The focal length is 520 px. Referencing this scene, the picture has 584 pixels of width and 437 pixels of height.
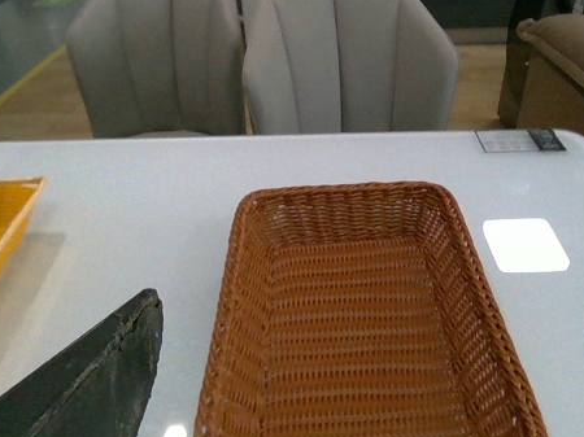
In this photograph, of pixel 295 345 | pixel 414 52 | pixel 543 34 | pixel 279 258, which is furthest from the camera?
pixel 543 34

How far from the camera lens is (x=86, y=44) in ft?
4.433

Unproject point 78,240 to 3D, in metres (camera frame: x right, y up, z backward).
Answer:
(-0.264, -0.027, -0.667)

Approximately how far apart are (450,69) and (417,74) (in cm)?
7.1

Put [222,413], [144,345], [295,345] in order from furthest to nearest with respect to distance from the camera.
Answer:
[295,345]
[222,413]
[144,345]

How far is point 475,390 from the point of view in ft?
1.398

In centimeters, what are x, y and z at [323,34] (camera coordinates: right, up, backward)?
(6.7, 38.4, -105.4)

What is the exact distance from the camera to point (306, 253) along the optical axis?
23.69 inches

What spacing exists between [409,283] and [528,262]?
154 mm

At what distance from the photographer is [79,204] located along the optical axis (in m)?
0.731

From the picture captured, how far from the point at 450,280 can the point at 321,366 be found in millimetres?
154

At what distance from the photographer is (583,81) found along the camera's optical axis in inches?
49.28

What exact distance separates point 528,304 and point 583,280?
85 millimetres

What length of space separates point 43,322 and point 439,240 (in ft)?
1.399

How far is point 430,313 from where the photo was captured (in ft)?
1.701

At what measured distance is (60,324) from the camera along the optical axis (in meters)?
0.560

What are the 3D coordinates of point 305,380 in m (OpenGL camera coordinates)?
(0.013, -0.144, -0.468)

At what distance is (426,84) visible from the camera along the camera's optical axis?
1033mm

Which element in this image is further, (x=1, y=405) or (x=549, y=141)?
(x=549, y=141)

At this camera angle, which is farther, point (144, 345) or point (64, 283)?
point (64, 283)

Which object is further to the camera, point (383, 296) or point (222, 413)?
point (383, 296)

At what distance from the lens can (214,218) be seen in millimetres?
685

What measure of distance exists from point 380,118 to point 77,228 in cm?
69.0
